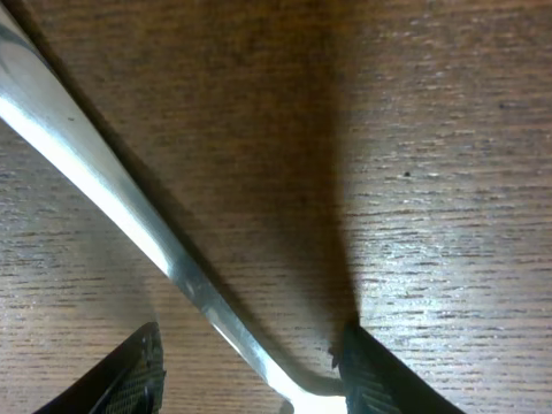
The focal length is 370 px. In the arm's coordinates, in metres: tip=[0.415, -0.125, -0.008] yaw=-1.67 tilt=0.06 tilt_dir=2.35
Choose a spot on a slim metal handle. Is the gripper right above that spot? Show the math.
Slim metal handle: at (92, 173)
Going straight down, the gripper lands at: (248, 335)
Offset right in the picture ≈ -0.032 m
Offset up in the picture ≈ 0.045 m
Picture right, in the arm's axes = (cos(yaw), sin(yaw)) = (cos(-1.67), sin(-1.67)) = (-0.099, -0.995)
Picture up, in the arm's axes = (-sin(yaw), cos(yaw)) = (0.995, -0.099)
Move = offset right × picture right + offset up × picture up = -0.032 × (-0.099, -0.995) + 0.045 × (0.995, -0.099) = (0.048, 0.027) m
Target = tip + move = (0.415, -0.125) + (0.048, 0.027) = (0.463, -0.098) m
Distance to move = √(0.048² + 0.027²) = 0.055 m
Lined up (within 0.02 m)? 0.055 ≥ 0.02, so no
